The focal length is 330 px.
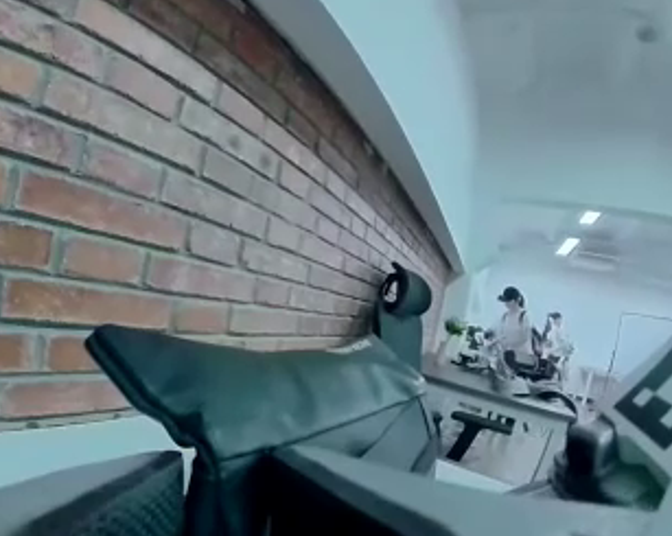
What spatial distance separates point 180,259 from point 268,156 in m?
0.27

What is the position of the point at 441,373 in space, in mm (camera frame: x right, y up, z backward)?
(503, -476, -1545)

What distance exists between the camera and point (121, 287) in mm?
351

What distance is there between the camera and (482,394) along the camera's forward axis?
1346mm

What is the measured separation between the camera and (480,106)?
2.90m

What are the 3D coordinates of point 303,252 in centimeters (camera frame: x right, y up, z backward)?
(-7.1, 3.4, -73.5)

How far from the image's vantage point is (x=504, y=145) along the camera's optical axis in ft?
9.46

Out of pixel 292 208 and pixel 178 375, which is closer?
pixel 178 375

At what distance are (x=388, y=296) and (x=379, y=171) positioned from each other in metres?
0.44

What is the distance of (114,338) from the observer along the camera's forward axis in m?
0.09

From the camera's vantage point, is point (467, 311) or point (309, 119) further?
point (467, 311)

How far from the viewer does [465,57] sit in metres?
1.97

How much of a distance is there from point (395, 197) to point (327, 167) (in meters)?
0.55

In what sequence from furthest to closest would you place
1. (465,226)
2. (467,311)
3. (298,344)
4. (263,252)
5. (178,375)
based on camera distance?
(467,311), (465,226), (298,344), (263,252), (178,375)

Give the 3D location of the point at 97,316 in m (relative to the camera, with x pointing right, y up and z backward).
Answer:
(-0.281, -0.056, -0.322)

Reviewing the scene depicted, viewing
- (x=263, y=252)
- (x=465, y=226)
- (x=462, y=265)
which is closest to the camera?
(x=263, y=252)

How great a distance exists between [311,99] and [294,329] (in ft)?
1.69

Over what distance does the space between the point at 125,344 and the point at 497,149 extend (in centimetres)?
334.0

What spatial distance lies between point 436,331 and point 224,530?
9.393 feet

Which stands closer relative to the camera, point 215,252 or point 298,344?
point 215,252

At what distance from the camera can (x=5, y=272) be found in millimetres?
221

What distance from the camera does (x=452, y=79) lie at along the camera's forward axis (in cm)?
151.4

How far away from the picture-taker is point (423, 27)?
1027mm
